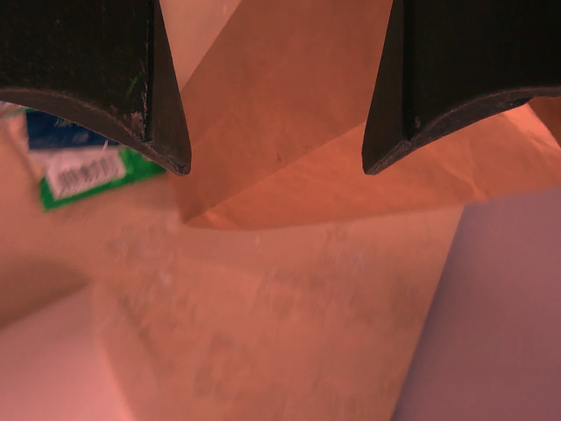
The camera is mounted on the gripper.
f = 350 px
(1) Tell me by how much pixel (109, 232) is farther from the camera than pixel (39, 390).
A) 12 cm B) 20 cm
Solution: B) 20 cm
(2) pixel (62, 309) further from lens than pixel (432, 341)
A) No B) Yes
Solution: A) No
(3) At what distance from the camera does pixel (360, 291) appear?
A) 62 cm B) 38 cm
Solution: A) 62 cm
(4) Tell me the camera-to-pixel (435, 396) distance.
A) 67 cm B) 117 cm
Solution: A) 67 cm
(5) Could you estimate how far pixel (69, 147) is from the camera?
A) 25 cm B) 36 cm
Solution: B) 36 cm
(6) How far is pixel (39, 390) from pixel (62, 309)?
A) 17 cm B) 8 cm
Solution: B) 8 cm
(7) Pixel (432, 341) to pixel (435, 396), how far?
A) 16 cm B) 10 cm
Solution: B) 10 cm
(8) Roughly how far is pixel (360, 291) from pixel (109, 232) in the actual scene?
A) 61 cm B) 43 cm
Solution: B) 43 cm
